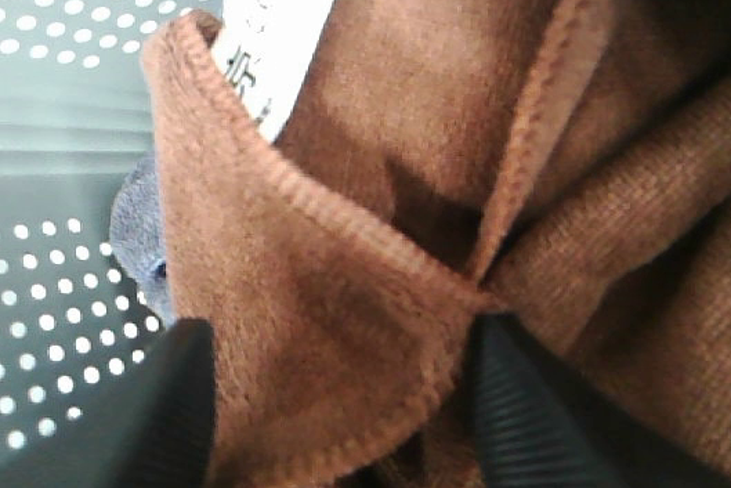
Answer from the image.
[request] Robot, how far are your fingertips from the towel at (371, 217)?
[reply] Roughly 28 mm.
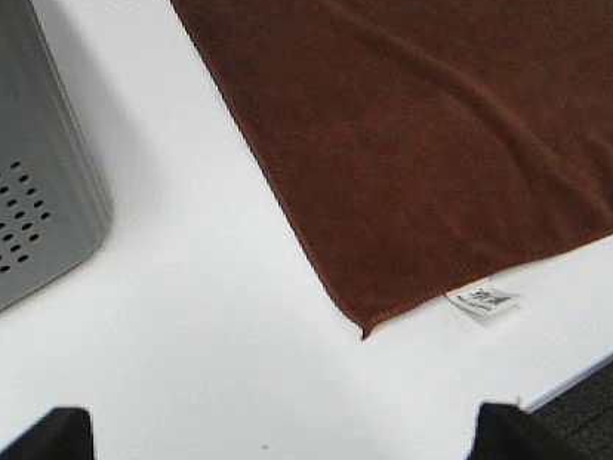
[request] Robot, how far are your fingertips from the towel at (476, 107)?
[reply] Roughly 385 mm.
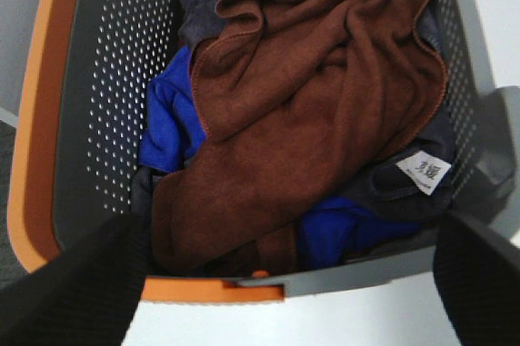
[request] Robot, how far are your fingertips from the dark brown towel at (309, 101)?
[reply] Roughly 206 mm.
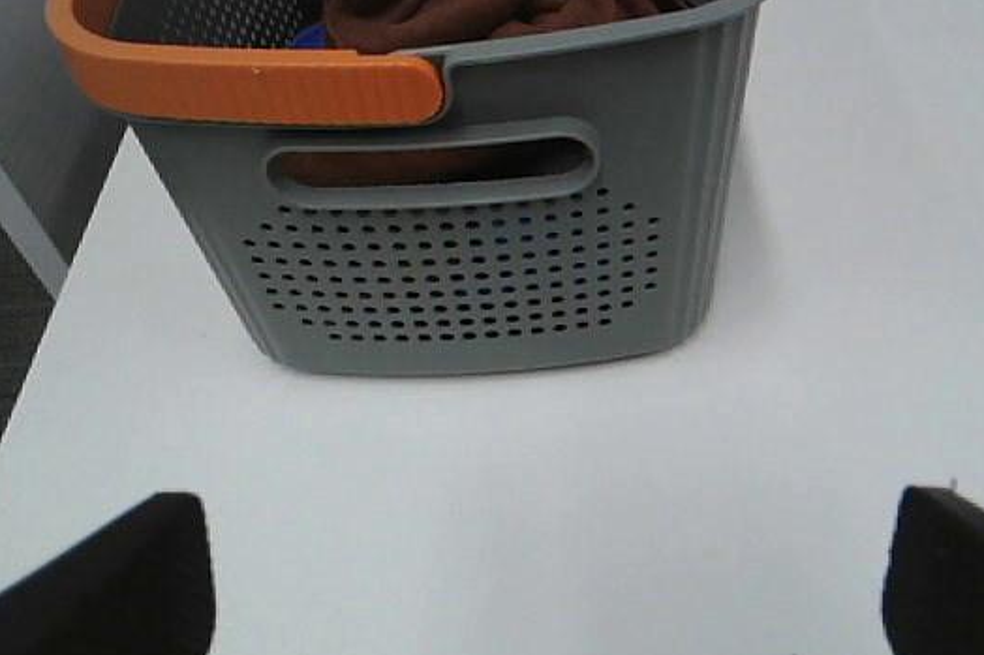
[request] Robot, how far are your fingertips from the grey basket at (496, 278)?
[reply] Roughly 273 mm.
